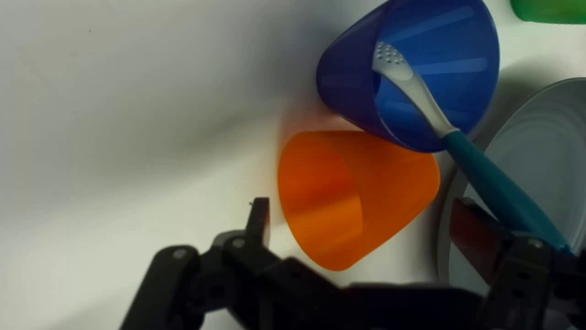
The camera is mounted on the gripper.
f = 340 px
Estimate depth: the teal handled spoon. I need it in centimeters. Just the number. 12.7
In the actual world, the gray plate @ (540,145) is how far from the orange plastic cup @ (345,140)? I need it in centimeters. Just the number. 24.3
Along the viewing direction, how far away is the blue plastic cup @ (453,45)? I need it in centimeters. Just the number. 18.1
